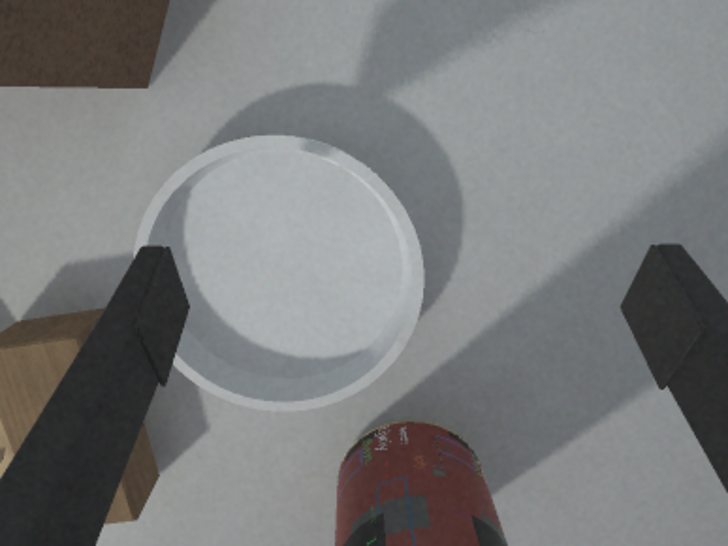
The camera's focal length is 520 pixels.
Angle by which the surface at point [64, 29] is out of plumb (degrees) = 0
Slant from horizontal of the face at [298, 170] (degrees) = 0
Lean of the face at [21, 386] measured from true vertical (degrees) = 90
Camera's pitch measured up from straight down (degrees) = 19
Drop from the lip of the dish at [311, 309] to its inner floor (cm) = 1.1
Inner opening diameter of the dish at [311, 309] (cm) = 8.3
